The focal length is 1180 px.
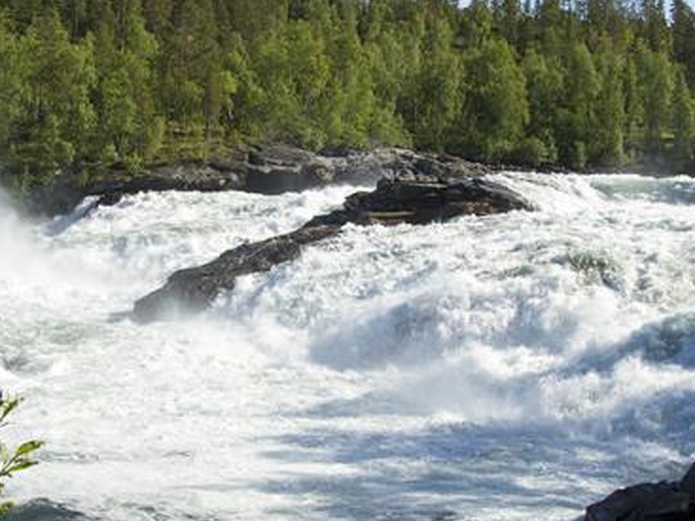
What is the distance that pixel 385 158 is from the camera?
209 ft

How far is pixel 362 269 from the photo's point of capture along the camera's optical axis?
34007mm

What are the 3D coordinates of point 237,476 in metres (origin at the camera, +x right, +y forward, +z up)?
(-1.91, 20.39, -3.72)

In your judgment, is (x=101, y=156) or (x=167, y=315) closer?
(x=167, y=315)

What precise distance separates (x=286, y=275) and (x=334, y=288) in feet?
6.03

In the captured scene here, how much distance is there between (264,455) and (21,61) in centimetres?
4497

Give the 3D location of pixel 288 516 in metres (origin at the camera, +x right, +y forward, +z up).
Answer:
(-0.93, 18.41, -3.96)

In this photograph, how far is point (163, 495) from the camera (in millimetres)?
19046

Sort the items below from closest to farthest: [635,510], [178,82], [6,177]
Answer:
[635,510], [6,177], [178,82]

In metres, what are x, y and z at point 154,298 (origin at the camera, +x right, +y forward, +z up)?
(-5.79, 34.99, -1.13)

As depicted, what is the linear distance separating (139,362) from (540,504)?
1310 centimetres

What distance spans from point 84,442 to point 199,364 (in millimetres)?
7730

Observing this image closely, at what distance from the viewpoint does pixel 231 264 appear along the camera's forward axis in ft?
117

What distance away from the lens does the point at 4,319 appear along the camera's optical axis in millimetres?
35061

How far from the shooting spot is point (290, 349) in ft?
102

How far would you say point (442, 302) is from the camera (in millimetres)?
29831

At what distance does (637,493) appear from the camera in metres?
18.3

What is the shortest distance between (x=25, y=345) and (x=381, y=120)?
4939 centimetres

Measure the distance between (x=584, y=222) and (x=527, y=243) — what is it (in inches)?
201

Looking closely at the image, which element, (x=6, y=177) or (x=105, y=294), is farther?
(x=6, y=177)

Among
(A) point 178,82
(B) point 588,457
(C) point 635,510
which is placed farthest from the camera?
(A) point 178,82

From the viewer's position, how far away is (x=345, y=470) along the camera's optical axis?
21.2 m
